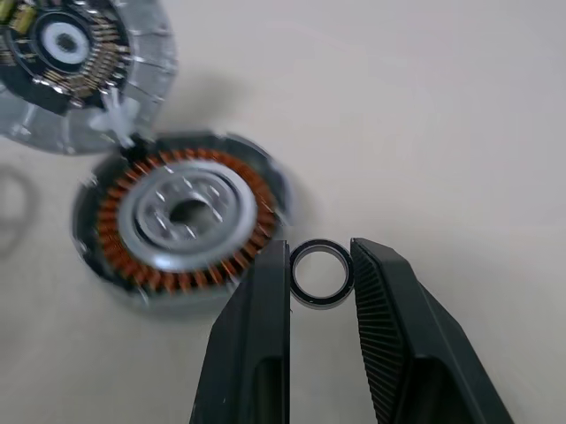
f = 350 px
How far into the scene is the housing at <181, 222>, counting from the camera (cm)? Its depth is about 15.0 cm.
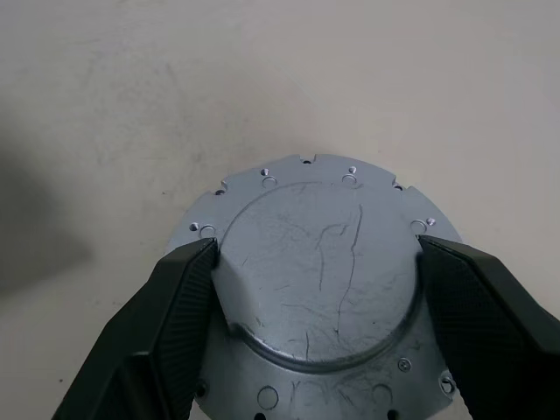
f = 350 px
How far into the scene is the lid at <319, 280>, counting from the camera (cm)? Its depth is about 8.9 cm.
